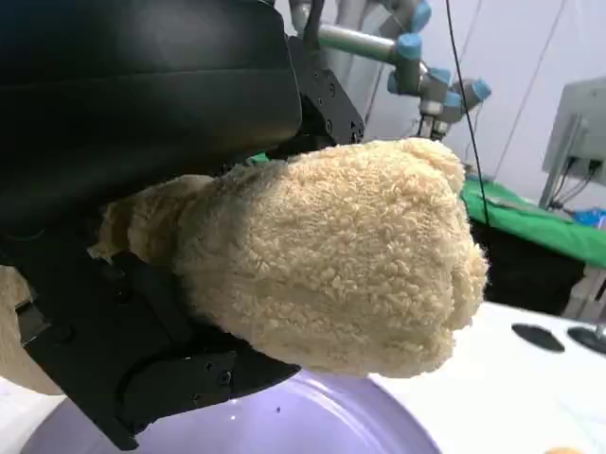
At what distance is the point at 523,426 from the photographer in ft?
0.90

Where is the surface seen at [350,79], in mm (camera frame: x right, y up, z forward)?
(195, 677, 1688)

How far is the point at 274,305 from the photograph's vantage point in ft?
0.26

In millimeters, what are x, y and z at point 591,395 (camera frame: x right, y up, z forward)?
(259, -154, 336)

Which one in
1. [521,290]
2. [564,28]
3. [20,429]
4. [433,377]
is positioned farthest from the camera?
[564,28]

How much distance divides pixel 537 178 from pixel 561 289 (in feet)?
4.24

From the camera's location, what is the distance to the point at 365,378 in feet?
0.80

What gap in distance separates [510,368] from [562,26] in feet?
6.44

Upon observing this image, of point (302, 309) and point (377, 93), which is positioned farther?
point (377, 93)

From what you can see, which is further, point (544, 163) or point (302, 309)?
point (544, 163)

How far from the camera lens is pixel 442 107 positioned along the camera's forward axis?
1149mm

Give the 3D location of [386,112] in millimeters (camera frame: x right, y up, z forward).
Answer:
(402, 596, 1899)

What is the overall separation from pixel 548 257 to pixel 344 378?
72.5 cm

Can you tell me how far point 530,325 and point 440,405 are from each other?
0.26 meters

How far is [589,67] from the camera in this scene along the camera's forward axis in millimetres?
1712

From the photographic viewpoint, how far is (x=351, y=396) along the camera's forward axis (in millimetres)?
244

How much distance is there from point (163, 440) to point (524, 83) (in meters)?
2.09

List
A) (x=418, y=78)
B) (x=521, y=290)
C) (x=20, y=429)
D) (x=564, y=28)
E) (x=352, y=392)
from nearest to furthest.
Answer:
(x=20, y=429), (x=352, y=392), (x=521, y=290), (x=418, y=78), (x=564, y=28)

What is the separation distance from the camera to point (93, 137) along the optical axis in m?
0.06

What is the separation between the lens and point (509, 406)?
0.971 ft

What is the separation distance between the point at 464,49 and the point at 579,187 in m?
0.90

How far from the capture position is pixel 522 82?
5.794 ft

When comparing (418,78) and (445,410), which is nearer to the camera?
(445,410)
